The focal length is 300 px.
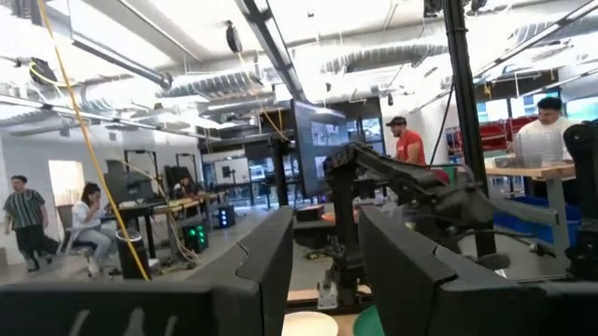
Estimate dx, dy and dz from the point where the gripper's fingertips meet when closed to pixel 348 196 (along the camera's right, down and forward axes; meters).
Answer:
(0.113, 0.048, 0.688)

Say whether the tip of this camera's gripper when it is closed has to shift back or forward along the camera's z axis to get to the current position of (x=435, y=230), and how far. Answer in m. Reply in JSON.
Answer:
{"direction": "forward", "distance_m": 0.427}

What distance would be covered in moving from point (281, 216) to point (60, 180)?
669.0cm

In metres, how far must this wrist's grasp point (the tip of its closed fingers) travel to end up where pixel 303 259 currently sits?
3.684

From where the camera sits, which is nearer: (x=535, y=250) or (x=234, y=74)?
(x=535, y=250)

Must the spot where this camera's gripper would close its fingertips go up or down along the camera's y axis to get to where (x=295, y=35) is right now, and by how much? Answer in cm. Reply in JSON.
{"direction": "up", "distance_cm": 171.1}

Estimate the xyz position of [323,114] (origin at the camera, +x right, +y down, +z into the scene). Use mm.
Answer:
(113, -286, 1528)

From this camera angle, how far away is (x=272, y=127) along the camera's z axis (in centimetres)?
583.5

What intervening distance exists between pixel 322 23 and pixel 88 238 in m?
3.857

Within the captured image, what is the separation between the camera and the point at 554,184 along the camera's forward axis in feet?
6.502

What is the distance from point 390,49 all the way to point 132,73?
343.1 cm

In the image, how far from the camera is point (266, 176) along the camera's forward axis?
5714 millimetres

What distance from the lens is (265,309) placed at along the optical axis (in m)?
0.063

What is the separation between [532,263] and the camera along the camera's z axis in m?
2.469

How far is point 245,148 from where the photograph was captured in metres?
5.798

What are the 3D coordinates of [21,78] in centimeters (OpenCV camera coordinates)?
(-343.1, -113.3, 367.9)

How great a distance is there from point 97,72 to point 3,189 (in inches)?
99.98

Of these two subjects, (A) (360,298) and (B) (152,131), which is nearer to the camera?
(A) (360,298)

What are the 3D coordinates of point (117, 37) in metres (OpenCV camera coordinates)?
(-2.085, -1.510, 3.390)

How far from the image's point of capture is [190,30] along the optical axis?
11.443ft

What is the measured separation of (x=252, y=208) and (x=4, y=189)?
3866mm

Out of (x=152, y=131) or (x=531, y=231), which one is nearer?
(x=531, y=231)

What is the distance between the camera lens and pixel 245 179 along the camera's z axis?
225.52 inches

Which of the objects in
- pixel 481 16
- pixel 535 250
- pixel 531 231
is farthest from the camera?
pixel 481 16

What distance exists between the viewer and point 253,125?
5.883 metres

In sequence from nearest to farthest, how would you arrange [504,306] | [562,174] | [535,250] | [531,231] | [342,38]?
[504,306] < [562,174] < [531,231] < [535,250] < [342,38]

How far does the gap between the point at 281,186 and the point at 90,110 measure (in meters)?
4.602
